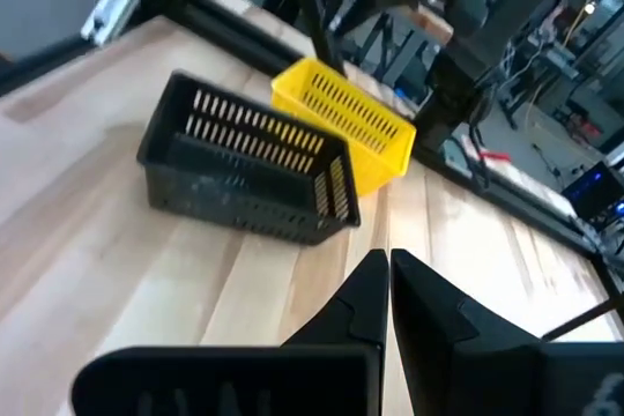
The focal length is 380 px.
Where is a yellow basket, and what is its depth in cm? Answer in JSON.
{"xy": [314, 94], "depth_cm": 44.9}
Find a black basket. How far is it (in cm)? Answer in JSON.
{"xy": [249, 171], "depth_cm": 33.8}
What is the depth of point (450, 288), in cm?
8.0
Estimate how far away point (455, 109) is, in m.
0.485
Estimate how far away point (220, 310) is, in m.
0.243
